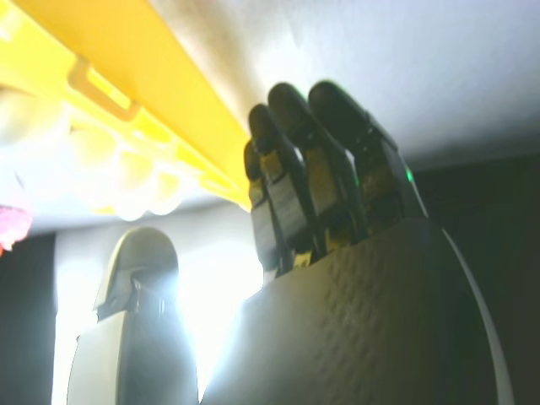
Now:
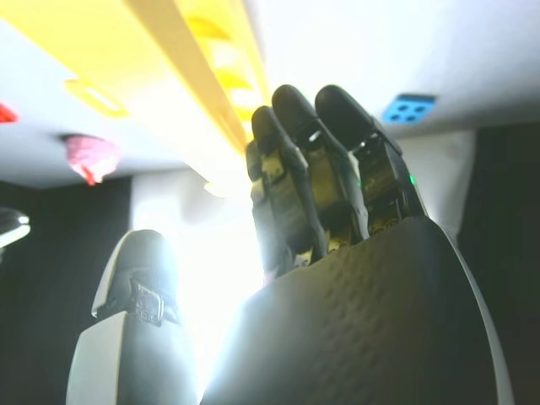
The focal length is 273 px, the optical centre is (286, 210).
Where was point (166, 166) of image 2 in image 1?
[90, 222]
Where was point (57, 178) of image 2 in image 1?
out of view
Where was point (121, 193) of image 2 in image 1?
[44, 251]
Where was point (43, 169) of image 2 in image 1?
out of view
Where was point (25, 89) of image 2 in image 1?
out of view
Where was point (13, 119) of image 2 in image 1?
out of view
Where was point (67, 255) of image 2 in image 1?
out of view
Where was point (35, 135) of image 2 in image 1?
out of view
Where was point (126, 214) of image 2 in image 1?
[49, 274]
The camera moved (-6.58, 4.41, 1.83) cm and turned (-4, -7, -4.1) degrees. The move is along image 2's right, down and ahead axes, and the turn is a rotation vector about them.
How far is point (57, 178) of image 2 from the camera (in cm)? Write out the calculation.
In image 1: out of view, so can't triangulate
Depth by eye ~ 54.9 cm
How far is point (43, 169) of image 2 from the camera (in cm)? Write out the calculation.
In image 1: out of view, so can't triangulate
Depth by eye ~ 49.3 cm
